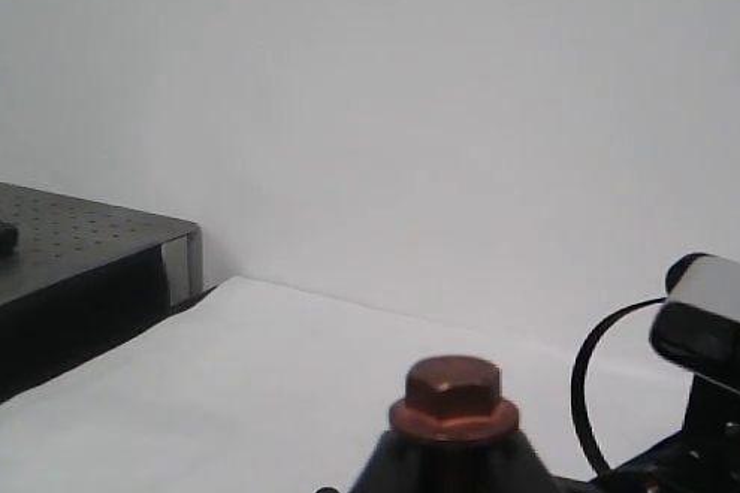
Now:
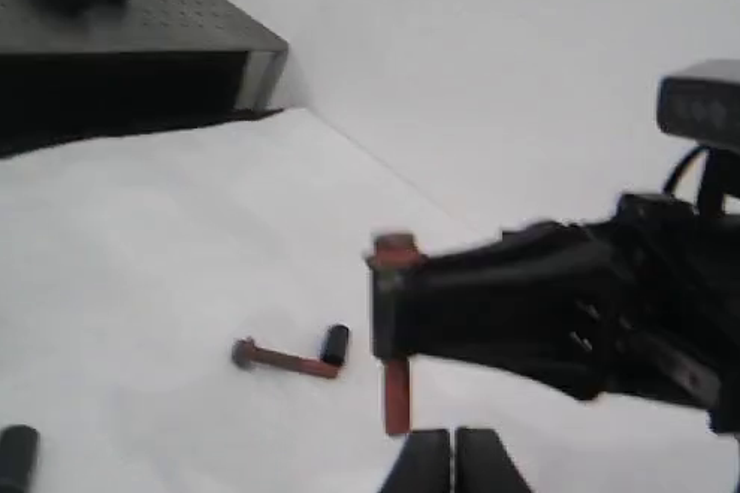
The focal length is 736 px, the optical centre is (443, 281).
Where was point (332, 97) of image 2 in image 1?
[258, 255]
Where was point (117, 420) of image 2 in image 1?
out of view
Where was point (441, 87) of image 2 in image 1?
[354, 200]
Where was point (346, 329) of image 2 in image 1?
[334, 491]
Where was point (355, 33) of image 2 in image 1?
[253, 186]
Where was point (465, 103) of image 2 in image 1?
[383, 205]
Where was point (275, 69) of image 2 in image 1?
[196, 250]
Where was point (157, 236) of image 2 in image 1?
[96, 475]
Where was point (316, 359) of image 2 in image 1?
out of view
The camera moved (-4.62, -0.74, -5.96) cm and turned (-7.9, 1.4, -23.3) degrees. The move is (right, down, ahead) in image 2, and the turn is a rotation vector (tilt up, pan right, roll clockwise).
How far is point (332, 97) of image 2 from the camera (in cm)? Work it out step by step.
Match in image 1: (258, 255)
Lens distortion: small
With the camera's turn undone = (258, 255) rotated by (7.9, -1.4, 23.3) degrees = (282, 77)
Disparity in x = 282 − 332 = -50 px
Pixels from centre = 282 − 443 = -161 px
Depth = (focal length × move right − pixels from centre × move ahead) / disparity = (736 × (-4.62) − (-161) × (-5.96)) / (-50) = (-3400.32 − 959.56) / (-50) = -4359.88 / (-50) = 87.2 cm
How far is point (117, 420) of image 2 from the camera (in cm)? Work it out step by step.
Match in image 1: out of view, so can't triangulate
Estimated depth ≈ 39.9 cm
